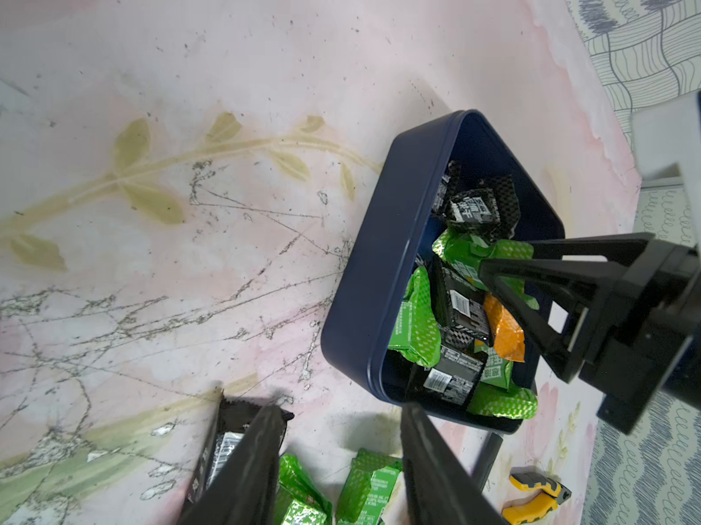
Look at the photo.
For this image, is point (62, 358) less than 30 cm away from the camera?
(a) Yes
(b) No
a
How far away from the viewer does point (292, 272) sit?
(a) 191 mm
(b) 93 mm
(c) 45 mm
a
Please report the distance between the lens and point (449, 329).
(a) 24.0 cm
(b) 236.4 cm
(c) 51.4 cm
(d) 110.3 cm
a
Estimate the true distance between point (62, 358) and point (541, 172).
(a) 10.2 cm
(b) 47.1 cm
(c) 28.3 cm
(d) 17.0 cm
b
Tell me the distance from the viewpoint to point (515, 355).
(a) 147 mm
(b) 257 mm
b
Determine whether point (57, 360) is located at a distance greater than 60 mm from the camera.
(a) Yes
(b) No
a
